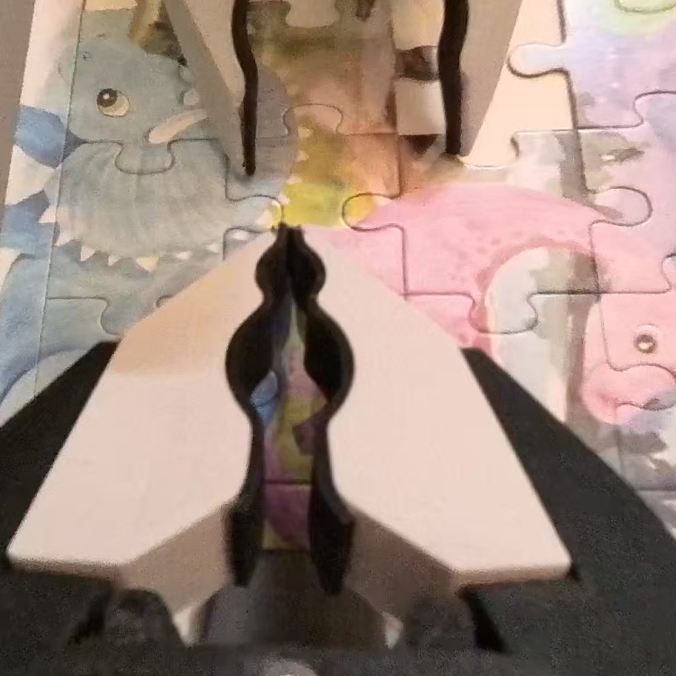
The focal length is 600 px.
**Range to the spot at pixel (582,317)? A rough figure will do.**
15 centimeters.

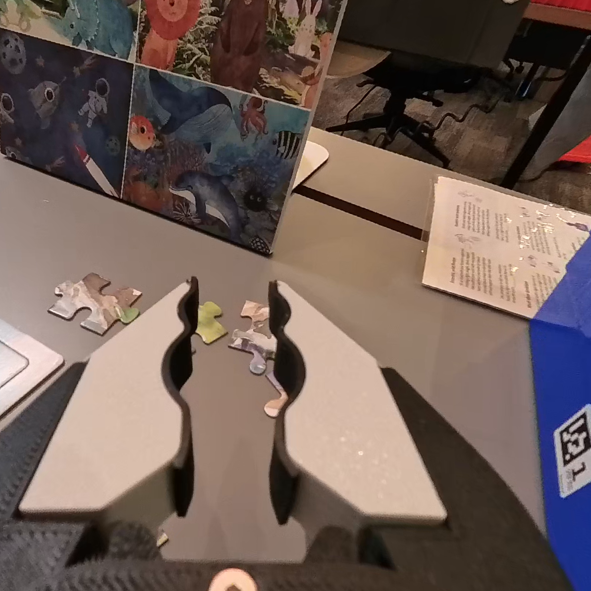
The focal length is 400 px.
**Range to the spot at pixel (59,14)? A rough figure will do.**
32 centimeters.

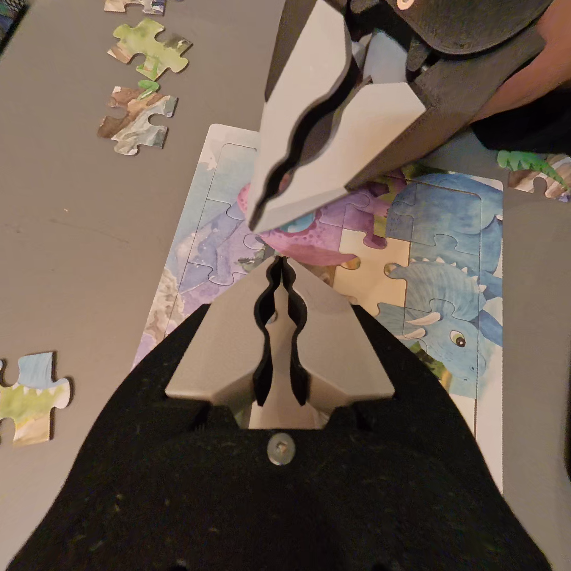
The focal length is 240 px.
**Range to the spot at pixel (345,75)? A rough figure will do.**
10 centimeters.

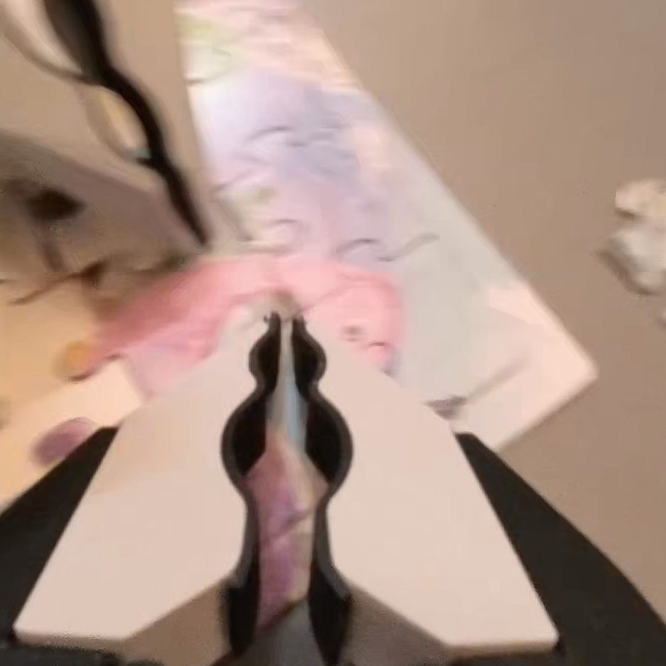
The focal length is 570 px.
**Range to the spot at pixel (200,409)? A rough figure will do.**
10 centimeters.

